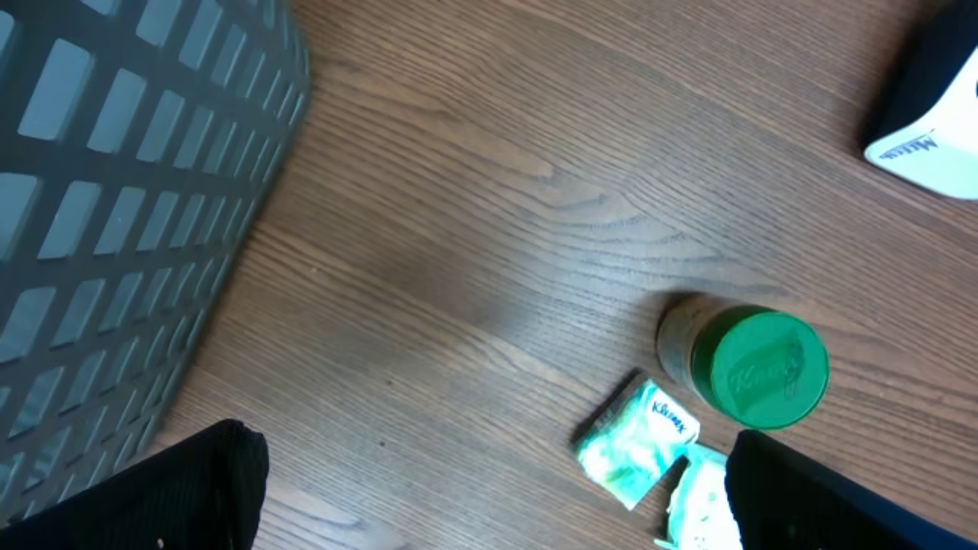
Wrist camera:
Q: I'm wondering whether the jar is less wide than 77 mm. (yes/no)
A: yes
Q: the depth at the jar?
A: Around 263 mm.
